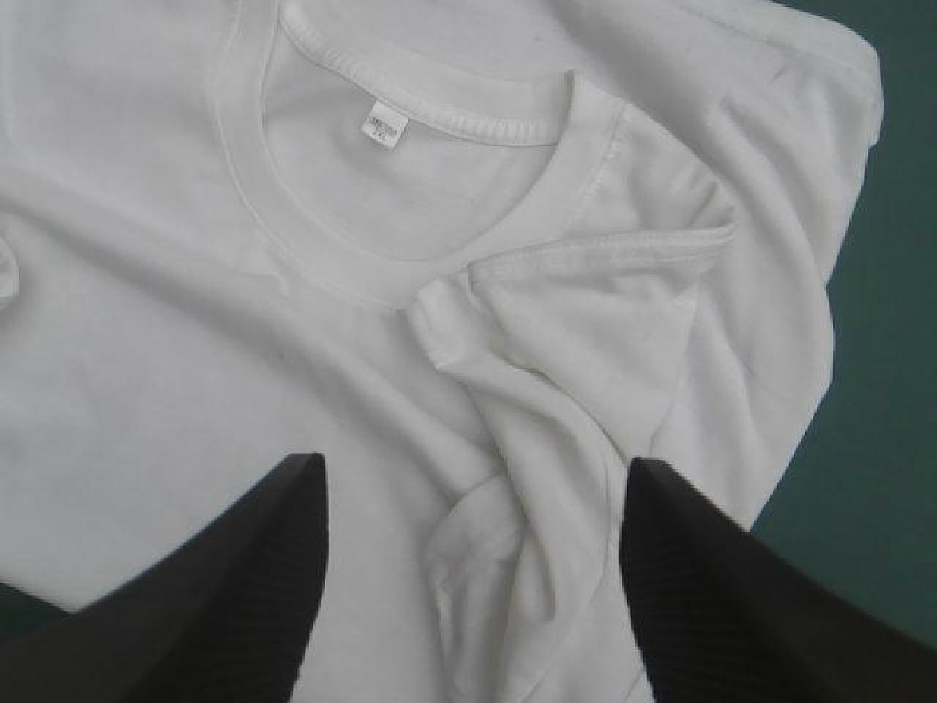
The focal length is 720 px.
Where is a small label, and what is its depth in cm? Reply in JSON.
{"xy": [388, 126], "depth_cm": 31.2}
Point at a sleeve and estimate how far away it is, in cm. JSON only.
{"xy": [599, 279], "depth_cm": 27.9}
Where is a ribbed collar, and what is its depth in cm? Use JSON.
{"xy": [425, 279], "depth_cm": 31.2}
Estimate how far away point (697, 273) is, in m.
0.283
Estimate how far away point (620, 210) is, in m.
0.300
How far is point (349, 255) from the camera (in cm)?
31.6
